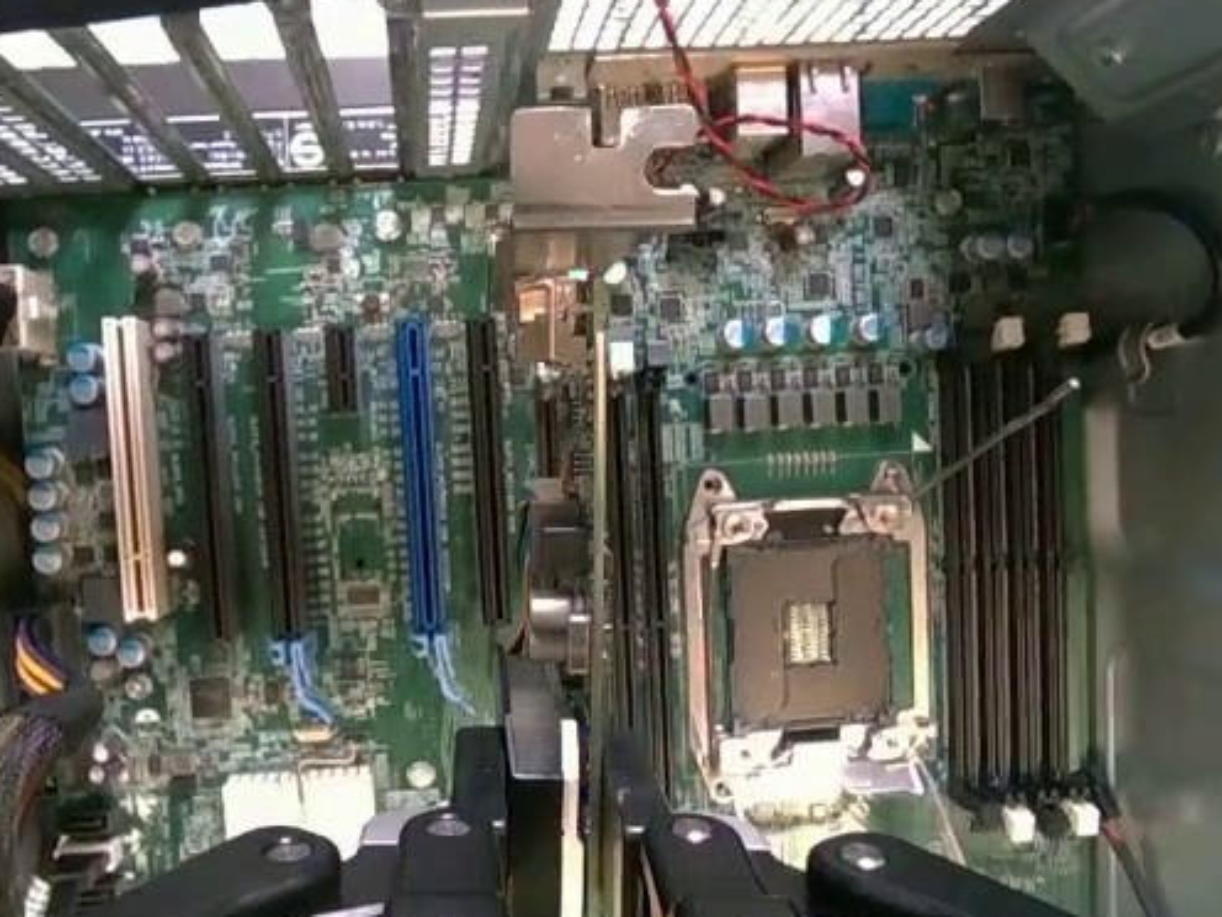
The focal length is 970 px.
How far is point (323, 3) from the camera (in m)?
0.175
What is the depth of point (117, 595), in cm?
28.2
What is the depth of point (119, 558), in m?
0.286
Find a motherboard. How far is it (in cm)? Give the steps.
Position in the image: (341, 454)
Edge pixels: (30, 521), (1072, 492)
Span in pixels = √((1072 − 30)² + (521 − 492)²) = 1042 px
Physical span ≈ 31.5 cm
Depth = focal length × physical span ÷ span in pixels = 970 × 31.5 ÷ 1042 = 29.3 cm
